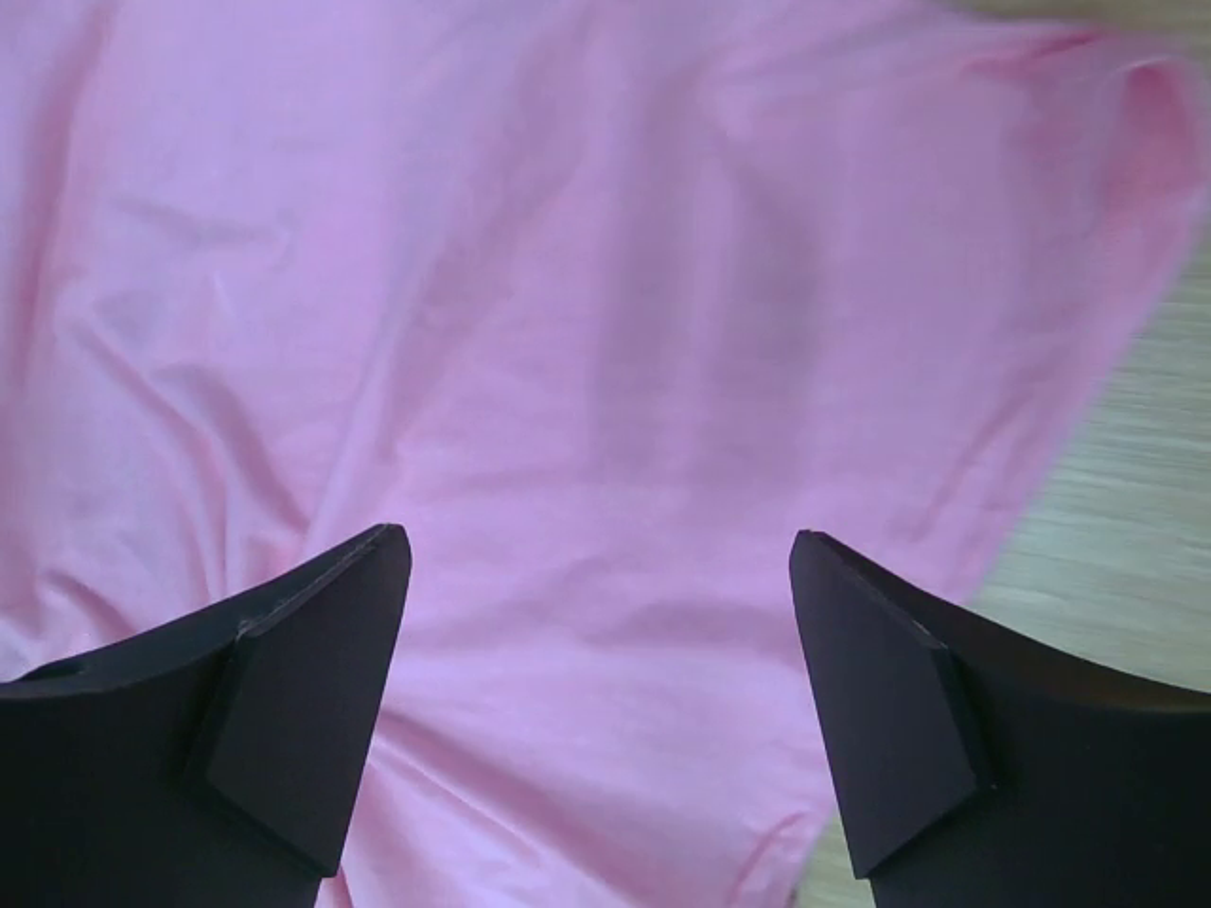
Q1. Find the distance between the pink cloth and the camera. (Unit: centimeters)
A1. The pink cloth sits about 25.2 cm away.

